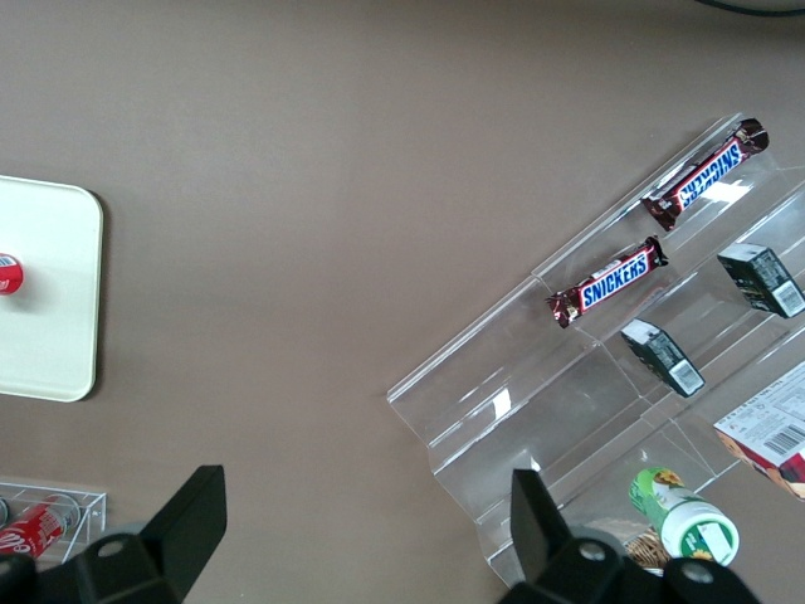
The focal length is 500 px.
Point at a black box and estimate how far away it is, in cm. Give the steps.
Location: (649, 342)
Edge pixels: (632, 321), (692, 393)
Size in the image = √((692 − 632)² + (393 − 321)²) = 94 px
True size ≈ 8.6 cm
Distance from the camera = focal length × true size ÷ size in the image = 500 × 8.6 ÷ 94 = 45.7 cm
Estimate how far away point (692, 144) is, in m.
0.560
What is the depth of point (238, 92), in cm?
55.6
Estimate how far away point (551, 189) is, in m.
0.571
